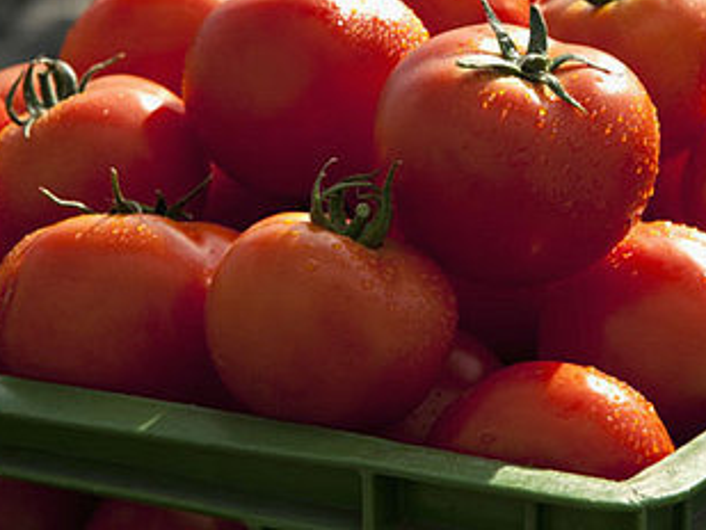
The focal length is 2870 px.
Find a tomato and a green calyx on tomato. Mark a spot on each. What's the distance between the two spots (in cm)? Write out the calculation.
Tomato: at (517, 151), depth: about 76.6 cm
Green calyx on tomato: at (133, 204), depth: about 80.9 cm
Offset in the image plane: about 10.8 cm
Depth offset = 80.9 - 76.6 = 4.3 cm
Distance = sqrt(offset in the image plane^2 + depth offset^2) = sqrt(10.8^2 + 4.3^2) = 11.6 cm
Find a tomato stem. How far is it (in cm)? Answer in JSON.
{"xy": [526, 60], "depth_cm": 77.2}
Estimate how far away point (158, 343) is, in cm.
77.8
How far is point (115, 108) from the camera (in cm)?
84.8
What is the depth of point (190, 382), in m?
0.787
